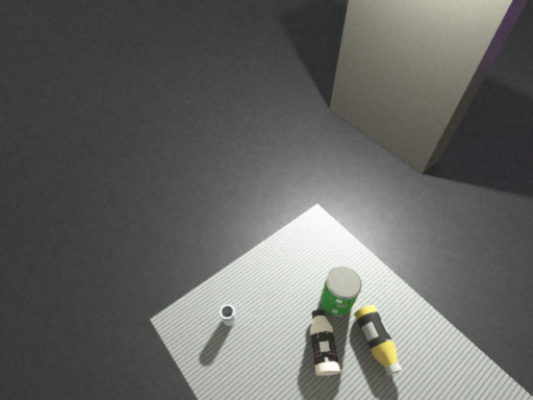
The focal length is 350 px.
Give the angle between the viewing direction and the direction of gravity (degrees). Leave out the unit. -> 38
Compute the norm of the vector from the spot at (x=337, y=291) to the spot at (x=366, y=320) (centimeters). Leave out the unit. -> 10
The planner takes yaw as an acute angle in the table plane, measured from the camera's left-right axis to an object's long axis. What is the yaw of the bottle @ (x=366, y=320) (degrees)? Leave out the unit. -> 73
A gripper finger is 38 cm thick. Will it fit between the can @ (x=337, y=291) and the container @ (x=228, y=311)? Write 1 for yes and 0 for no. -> 0
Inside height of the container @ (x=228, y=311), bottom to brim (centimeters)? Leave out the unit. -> 5
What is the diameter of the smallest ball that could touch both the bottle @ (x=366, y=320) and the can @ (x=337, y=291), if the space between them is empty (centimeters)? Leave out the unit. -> 1
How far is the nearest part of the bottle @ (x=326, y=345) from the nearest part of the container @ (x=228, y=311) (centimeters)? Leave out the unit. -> 16
